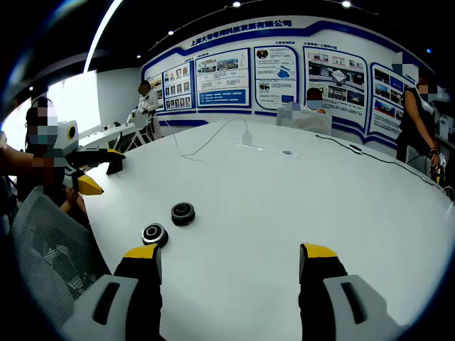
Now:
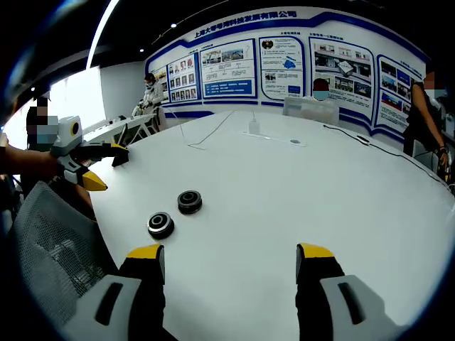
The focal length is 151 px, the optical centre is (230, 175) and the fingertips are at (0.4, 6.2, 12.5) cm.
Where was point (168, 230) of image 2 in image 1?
[162, 241]
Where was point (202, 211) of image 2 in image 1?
[195, 222]
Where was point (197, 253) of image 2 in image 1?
[191, 263]
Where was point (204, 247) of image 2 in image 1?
[198, 258]
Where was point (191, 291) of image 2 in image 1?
[188, 299]
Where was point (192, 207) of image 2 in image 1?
[185, 219]
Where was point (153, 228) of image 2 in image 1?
[148, 239]
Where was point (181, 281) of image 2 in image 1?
[178, 288]
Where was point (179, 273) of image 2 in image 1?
[175, 280]
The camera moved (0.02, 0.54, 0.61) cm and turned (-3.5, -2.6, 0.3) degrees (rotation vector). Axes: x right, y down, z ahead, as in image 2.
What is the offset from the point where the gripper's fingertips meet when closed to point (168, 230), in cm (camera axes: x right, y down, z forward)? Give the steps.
In image 1: (162, 241)
Lens distortion: too large to triangulate
Estimated depth ≈ 19.6 cm
Right of the camera ≈ -9.1 cm
Down from the camera ≈ 7.9 cm
From the fingertips = (right, down, depth) − fingertips = (-9.1, 7.9, 19.6) − (0.4, 6.2, 12.5) = (-9.5, 1.7, 7.1) cm
If I closed now, would that point be between the fingertips? no
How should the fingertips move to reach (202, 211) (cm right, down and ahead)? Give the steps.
In image 1: (195, 222)
Lens distortion: small
Corrected for the turn = (195, 222) rotated by (3.5, 2.6, -0.3) degrees = (203, 212)
Disparity in x = 203 − 202 = 1 px, too small to triangulate
Estimated depth ≈ 24.7 cm
Right of the camera ≈ -4.8 cm
Down from the camera ≈ 6.0 cm
From the fingertips = (right, down, depth) − fingertips = (-4.8, 6.0, 24.7) − (0.4, 6.2, 12.5) = (-5.2, -0.2, 12.2) cm
If I closed now, would that point be between the fingertips? no
